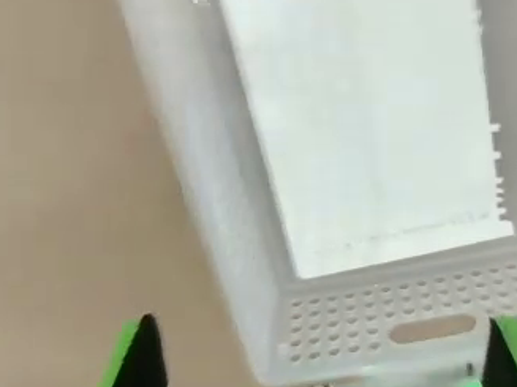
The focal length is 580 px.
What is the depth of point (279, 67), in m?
0.31
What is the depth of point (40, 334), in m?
0.40
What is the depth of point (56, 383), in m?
0.42
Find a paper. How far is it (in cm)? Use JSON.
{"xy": [348, 3], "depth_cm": 29.7}
